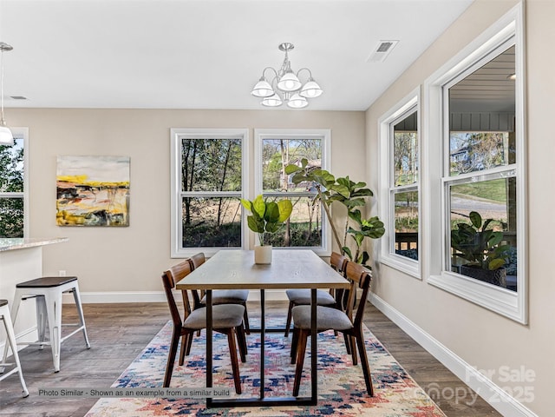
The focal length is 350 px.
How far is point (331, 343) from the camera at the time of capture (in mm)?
3150

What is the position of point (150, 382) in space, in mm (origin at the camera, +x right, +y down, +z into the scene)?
(-886, 1212, 2465)

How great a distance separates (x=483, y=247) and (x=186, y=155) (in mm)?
3729

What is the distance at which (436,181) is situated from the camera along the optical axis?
297cm

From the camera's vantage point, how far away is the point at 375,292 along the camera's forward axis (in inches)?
176

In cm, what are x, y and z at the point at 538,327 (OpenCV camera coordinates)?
(133, 61, 180)

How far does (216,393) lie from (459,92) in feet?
9.28

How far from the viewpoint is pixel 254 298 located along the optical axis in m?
4.80

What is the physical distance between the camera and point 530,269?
187 centimetres

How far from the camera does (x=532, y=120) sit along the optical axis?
6.04 ft

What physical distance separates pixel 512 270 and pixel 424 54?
196 centimetres

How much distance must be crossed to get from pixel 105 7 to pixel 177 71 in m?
1.11

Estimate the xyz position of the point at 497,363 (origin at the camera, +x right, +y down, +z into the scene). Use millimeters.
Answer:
(1321, 930, 2125)

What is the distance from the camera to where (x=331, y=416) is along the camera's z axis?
6.71 feet

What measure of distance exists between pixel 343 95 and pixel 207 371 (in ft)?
10.9

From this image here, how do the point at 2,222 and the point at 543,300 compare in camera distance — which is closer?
the point at 543,300

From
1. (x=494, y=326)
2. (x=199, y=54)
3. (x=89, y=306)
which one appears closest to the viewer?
(x=494, y=326)

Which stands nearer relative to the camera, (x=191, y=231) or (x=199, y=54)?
(x=199, y=54)

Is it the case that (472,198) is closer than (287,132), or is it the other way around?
(472,198)

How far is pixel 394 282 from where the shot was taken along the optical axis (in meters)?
3.86

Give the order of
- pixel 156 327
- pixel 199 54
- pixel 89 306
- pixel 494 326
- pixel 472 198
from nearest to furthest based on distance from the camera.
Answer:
pixel 494 326, pixel 472 198, pixel 199 54, pixel 156 327, pixel 89 306

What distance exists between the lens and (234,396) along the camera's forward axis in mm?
2246

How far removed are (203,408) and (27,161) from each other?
4.17 meters
